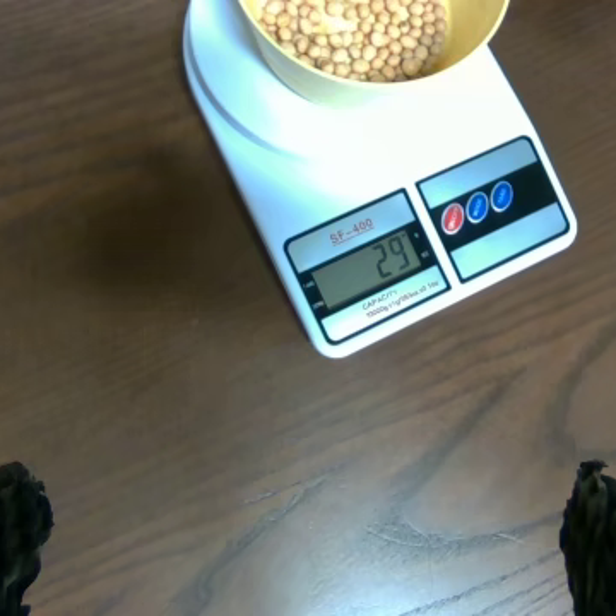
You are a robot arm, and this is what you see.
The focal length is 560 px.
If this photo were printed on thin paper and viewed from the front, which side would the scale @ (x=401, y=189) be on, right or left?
Right.

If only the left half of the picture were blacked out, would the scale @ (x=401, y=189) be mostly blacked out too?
No.

